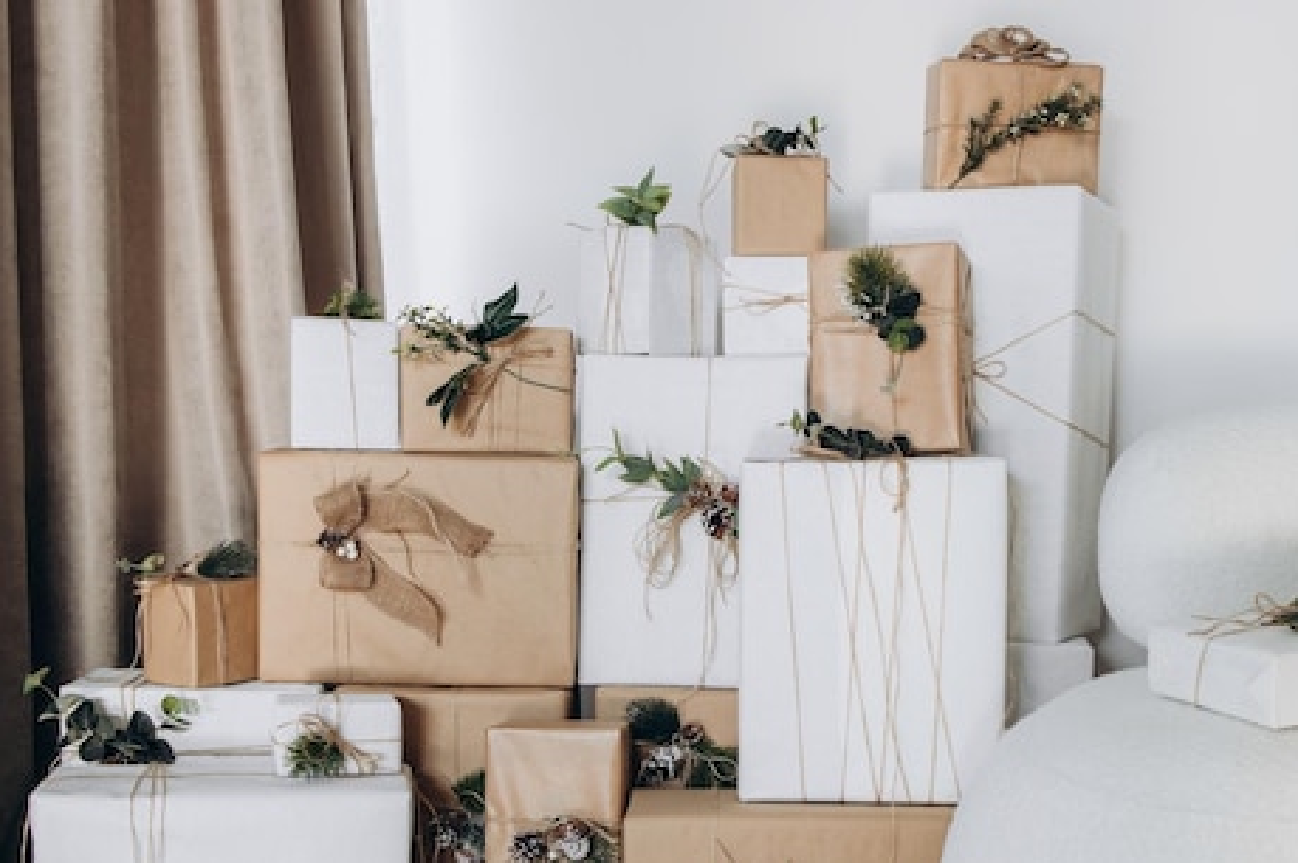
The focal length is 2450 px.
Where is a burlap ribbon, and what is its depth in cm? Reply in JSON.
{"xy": [376, 571], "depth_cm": 331.3}
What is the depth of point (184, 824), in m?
3.110
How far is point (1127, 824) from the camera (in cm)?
246.3
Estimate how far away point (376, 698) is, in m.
3.243
